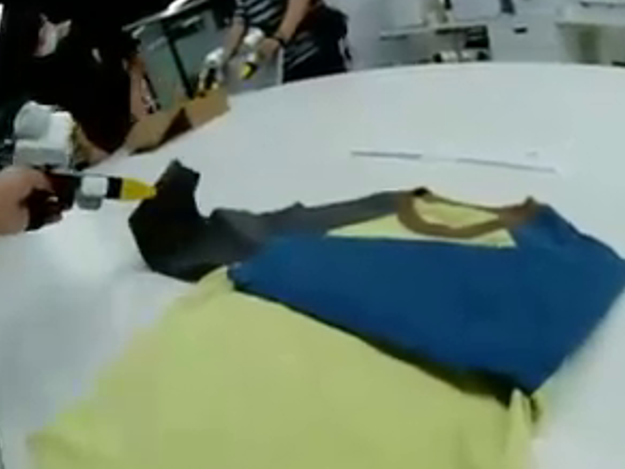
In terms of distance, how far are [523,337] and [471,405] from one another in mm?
52

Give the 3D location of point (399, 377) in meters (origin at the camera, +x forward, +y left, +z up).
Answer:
(0.242, -0.048, -0.080)

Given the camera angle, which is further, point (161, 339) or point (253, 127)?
point (253, 127)

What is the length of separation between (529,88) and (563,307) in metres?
0.589

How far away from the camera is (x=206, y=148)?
101.4 centimetres

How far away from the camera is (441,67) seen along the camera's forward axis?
3.387ft

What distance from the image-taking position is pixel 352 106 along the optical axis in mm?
892

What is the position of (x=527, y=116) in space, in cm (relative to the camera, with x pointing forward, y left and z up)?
(58.0, -29.5, 17.9)

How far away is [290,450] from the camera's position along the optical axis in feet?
0.731

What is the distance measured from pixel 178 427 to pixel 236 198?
1.311ft

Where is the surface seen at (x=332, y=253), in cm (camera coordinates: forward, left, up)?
(38.1, -1.7, -1.6)

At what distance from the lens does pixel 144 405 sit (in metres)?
0.300

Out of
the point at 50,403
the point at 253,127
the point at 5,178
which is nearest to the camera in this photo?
the point at 50,403

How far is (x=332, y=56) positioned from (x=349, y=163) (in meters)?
1.396

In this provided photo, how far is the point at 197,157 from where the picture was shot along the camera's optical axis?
0.968 meters

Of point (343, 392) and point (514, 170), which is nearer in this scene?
point (343, 392)

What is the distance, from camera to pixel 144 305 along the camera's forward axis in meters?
0.434

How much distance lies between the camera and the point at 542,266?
282mm

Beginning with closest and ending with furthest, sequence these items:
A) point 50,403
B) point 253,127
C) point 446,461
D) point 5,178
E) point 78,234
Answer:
point 446,461 < point 50,403 < point 5,178 < point 78,234 < point 253,127

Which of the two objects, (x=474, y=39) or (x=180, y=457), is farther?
(x=474, y=39)

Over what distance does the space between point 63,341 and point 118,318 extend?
91 millimetres

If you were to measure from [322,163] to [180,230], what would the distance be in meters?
0.226

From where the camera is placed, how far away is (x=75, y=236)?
0.787 metres
